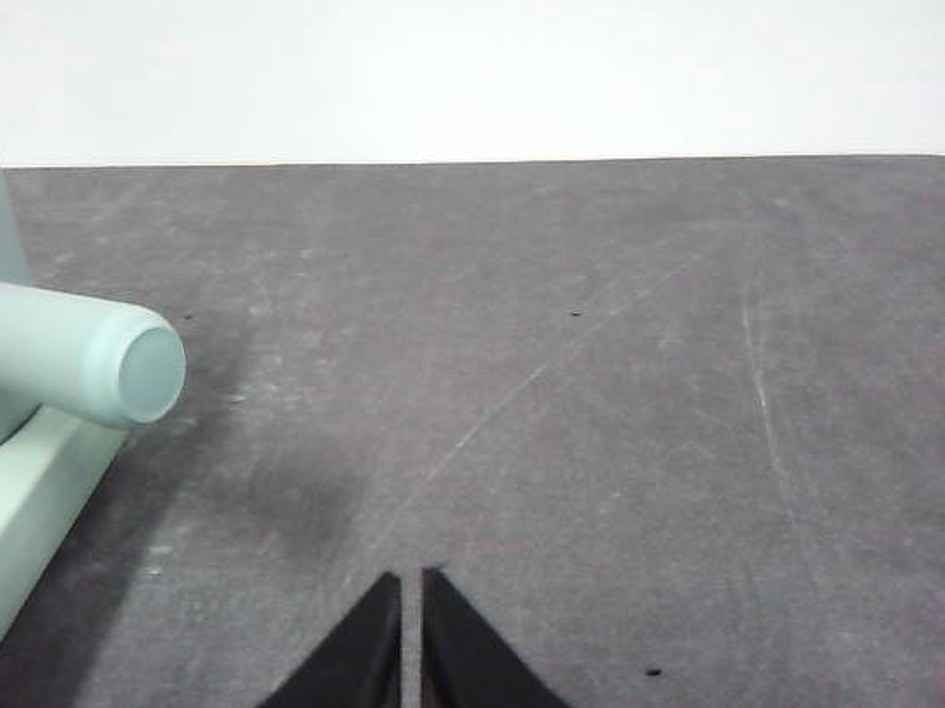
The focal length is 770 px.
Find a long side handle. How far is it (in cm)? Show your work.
Location: (24, 345)
Endpoints: (21, 395), (42, 290)
Apparent size = √((42 - 21)² + (395 - 290)²) = 107 px
Physical size ≈ 2.8 cm
Depth = focal length · physical size / apparent size = 770 · 2.8 / 107 = 20.1 cm
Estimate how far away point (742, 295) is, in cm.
45.8
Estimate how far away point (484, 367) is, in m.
0.398
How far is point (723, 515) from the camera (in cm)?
30.4
